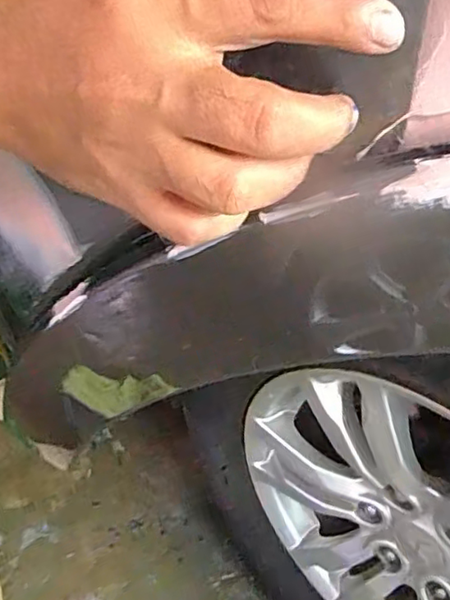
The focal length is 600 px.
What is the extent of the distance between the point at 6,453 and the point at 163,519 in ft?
0.96

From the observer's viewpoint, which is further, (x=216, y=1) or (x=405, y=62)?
(x=405, y=62)

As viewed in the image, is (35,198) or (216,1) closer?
(216,1)

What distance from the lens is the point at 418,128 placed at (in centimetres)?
22.5

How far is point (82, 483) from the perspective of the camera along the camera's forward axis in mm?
1029

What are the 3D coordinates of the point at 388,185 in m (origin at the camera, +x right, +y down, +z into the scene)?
(0.063, -0.043, 0.224)

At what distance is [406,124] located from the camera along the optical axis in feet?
0.74

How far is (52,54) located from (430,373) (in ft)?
1.15

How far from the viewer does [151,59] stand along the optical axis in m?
0.19

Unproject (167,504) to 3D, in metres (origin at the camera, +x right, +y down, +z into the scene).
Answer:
(-0.092, 0.344, 1.019)

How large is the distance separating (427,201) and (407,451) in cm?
40.6

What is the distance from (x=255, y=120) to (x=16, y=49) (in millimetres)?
86

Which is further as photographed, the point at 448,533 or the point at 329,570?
the point at 329,570

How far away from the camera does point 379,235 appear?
0.70 metres

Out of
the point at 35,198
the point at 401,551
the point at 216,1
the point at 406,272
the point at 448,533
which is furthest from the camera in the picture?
the point at 406,272

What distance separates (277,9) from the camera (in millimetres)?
190

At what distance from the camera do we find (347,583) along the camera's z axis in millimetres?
821

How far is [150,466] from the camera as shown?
104.9cm

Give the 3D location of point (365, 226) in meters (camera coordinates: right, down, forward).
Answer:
(0.168, -0.087, 0.703)

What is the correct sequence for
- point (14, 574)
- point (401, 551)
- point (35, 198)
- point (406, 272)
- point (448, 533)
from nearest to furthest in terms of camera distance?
point (35, 198) < point (448, 533) < point (401, 551) < point (406, 272) < point (14, 574)

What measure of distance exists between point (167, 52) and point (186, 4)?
0.01 meters

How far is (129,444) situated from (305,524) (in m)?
0.37

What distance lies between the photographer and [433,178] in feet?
0.71
